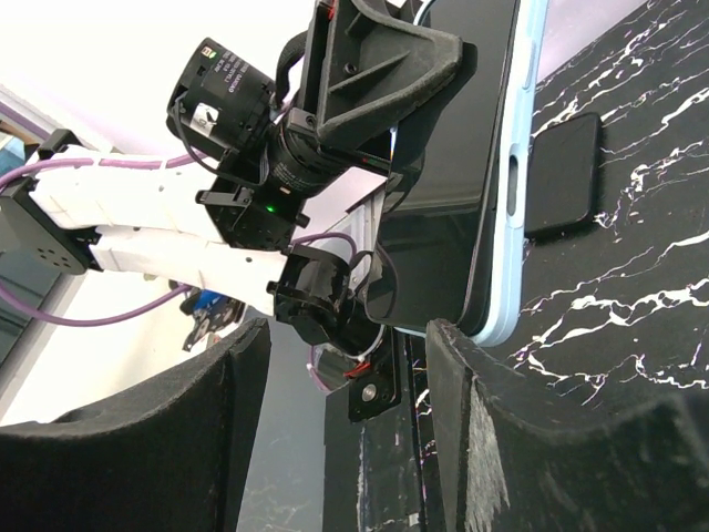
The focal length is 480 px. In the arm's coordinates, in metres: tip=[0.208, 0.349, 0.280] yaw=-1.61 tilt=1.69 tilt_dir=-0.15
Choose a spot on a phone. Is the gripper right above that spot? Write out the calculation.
Phone: at (450, 237)
Where the gripper would land: below the picture
Gap right in the picture: about 0.034 m
Gap up in the picture: about 0.031 m
Picture right, in the arm's axes = (cos(yaw), sin(yaw)) = (cos(-1.61), sin(-1.61)) = (-0.039, -0.999)
Picture up, in the arm's axes = (-sin(yaw), cos(yaw)) = (0.999, -0.039)
Move = gap right * picture right + gap up * picture up = 0.034 * (-0.039, -0.999) + 0.031 * (0.999, -0.039) = (0.030, -0.035) m
New position = tip + move = (0.208, 0.349) + (0.030, -0.035) = (0.238, 0.314) m
Length of the move = sqrt(0.030^2 + (-0.035)^2) = 0.046 m
Lined up (within 0.02 m)? 0.046 >= 0.02, so no
